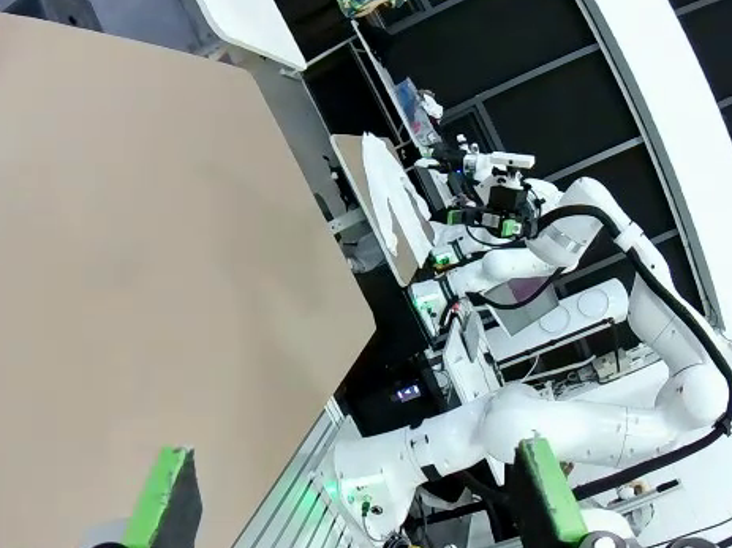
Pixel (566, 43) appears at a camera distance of 3.80 metres.
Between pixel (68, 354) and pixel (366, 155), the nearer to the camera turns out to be pixel (68, 354).
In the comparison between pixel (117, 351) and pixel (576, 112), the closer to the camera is pixel (117, 351).
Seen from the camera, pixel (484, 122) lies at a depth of 4.13 metres.
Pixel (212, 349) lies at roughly 0.61 metres from the camera.
